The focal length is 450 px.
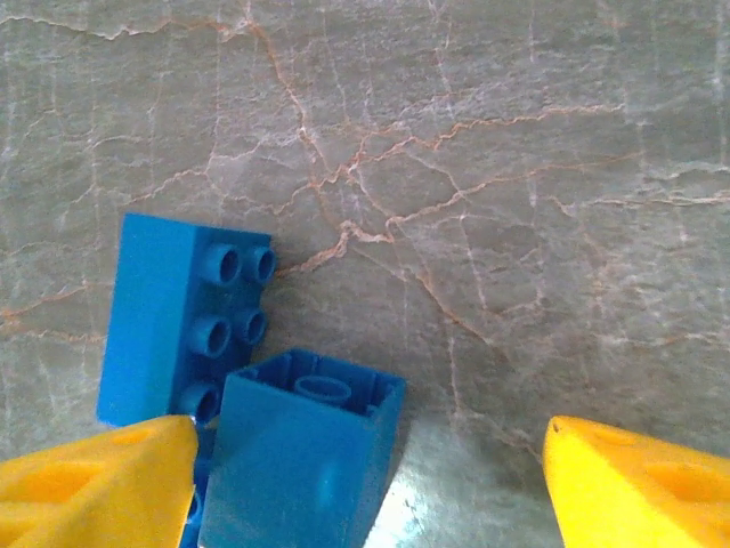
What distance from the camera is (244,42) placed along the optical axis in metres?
0.123

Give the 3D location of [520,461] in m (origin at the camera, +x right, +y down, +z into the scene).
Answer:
(0.036, 0.045, 0.104)

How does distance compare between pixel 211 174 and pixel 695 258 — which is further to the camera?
pixel 211 174

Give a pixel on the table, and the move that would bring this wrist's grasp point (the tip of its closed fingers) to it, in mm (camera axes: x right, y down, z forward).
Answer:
(513,228), offset (33, -45, 11)

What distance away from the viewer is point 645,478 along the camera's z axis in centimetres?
6.6

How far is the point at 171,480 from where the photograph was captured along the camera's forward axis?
0.080 m

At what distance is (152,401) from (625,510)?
9.0 centimetres

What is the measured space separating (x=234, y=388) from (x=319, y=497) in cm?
2.6

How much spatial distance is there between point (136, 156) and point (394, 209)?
0.269 feet

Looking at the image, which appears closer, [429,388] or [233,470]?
[233,470]

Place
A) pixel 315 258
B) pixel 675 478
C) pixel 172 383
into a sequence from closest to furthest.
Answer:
1. pixel 675 478
2. pixel 172 383
3. pixel 315 258

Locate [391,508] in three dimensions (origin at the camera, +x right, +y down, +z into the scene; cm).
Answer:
(0.6, 6.1, 11.3)

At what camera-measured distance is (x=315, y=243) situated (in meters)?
0.118

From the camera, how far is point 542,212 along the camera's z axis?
102 mm

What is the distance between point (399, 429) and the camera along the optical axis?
11.2 cm

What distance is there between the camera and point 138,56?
13.3cm

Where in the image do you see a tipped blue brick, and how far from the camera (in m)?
[302, 458], 0.084 m

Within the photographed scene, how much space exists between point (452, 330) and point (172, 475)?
0.219ft

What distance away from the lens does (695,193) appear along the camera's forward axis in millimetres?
94
